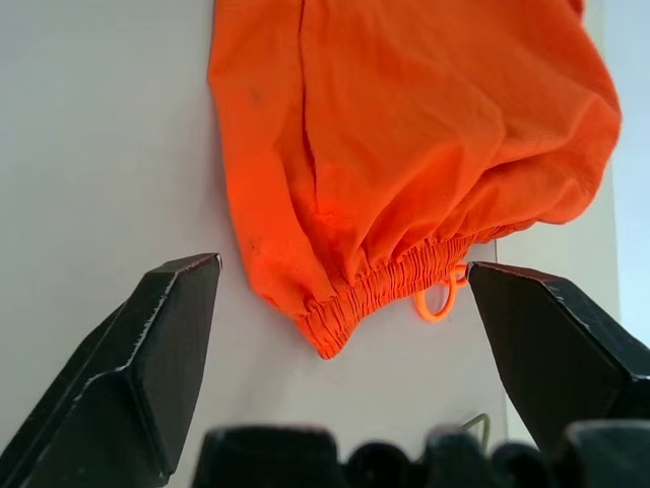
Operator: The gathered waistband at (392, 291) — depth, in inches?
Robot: Around 7.7 in
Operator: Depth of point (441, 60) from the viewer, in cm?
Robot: Around 19.8 cm
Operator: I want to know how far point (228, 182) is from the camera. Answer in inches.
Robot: Around 6.3 in
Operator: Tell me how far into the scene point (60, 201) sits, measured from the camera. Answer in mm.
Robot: Around 135 mm
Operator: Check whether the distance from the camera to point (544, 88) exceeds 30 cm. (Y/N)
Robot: N
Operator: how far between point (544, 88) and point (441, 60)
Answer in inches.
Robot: Around 2.4 in
